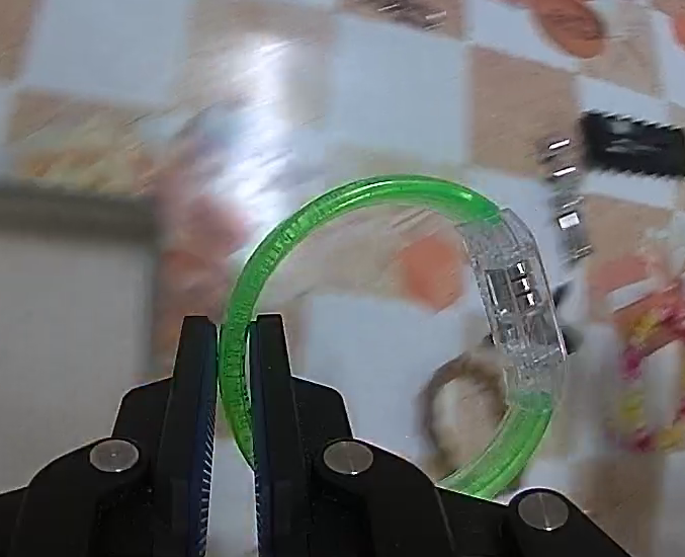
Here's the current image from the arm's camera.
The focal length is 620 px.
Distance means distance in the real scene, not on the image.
Distance of the point at (152, 533) relative to the point at (226, 83)? A rough figure will do.
=> 211 millimeters
Distance of the point at (613, 179) relative to the point at (450, 89)? A rough figure will do.
=> 100 millimeters
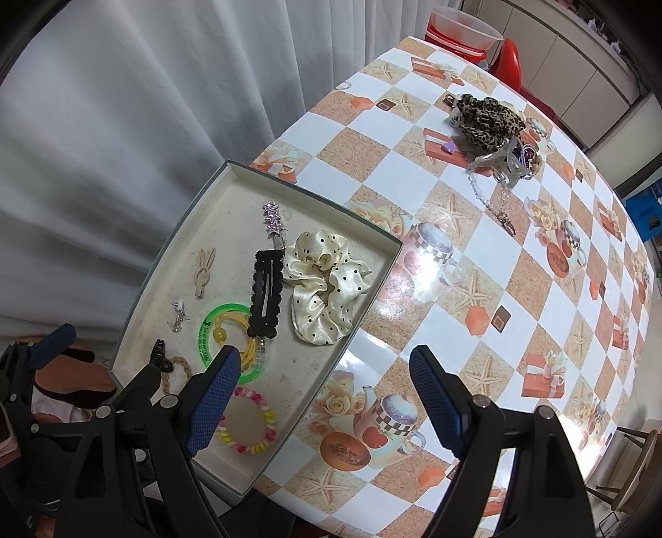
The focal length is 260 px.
Distance of the point at (441, 191) relative to the point at (354, 140)? A rough figure will do.
=> 120 millimeters
Distance of the point at (373, 207) relative to the point at (159, 350)? A rough figure will do.
=> 282 millimeters
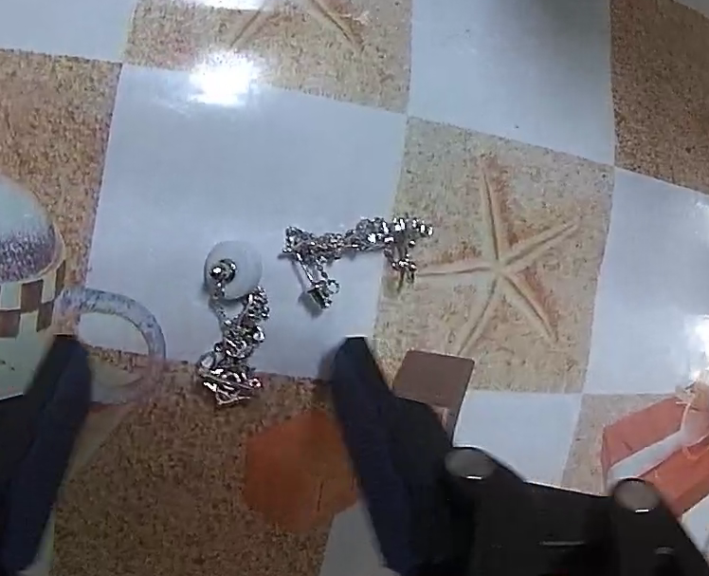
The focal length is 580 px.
Distance of the point at (462, 144) relative to the point at (210, 138)? A rough figure will do.
=> 60 millimeters
Distance of the point at (462, 21) relative to the point at (260, 423)? A rough figure will do.
=> 109 millimeters
